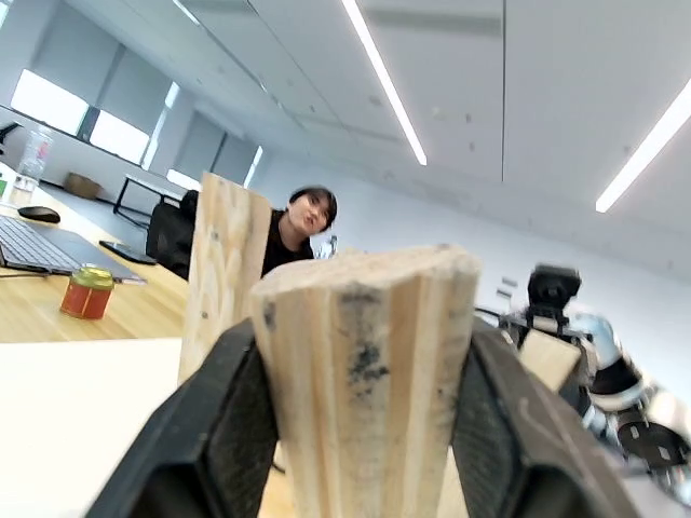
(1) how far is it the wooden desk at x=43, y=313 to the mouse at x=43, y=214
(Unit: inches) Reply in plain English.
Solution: The vector from the wooden desk at x=43, y=313 to the mouse at x=43, y=214 has a length of 21.6 inches.
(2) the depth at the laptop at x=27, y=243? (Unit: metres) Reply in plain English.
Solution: The estimated depth of the laptop at x=27, y=243 from the camera is 0.613 metres.
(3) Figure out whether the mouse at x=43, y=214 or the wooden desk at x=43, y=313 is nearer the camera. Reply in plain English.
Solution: Of the two, the wooden desk at x=43, y=313 and the mouse at x=43, y=214, the one nearest the camera is the wooden desk.
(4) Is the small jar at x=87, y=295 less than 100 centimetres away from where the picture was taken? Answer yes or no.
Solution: Yes
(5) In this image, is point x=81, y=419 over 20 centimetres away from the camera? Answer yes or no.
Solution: Yes
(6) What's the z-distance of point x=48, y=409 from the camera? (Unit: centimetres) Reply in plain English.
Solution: Point x=48, y=409 appears at a camera distance of 27.8 centimetres.
